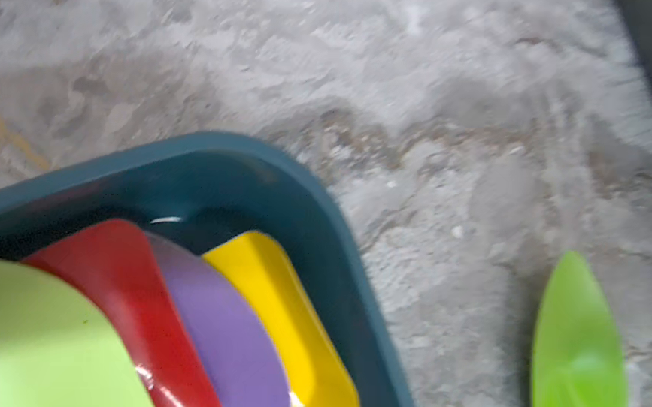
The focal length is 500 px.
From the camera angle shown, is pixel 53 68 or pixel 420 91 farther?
pixel 420 91

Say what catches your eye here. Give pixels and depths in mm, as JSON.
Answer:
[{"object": "red shovel", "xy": [130, 297], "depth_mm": 166}]

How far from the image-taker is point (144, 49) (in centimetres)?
21.2

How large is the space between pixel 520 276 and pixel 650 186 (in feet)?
0.432

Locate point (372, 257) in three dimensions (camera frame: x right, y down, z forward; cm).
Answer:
(1.9, 2.5, 26.7)

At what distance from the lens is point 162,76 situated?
21.5 centimetres

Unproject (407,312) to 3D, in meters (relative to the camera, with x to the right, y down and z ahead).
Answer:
(0.036, 0.051, 0.274)

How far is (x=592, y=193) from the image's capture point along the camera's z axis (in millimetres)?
364

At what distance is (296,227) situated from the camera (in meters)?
0.184

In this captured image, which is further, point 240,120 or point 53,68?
point 240,120

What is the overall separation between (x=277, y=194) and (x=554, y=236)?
21.7 cm

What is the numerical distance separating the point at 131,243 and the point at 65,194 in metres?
0.036

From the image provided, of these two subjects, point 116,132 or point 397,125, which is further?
point 397,125

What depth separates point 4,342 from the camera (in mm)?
139

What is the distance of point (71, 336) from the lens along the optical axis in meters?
0.151

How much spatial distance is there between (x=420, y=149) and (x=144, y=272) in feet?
0.567

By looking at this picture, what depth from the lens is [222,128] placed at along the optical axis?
23.0cm

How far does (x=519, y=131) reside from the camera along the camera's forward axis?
13.25 inches
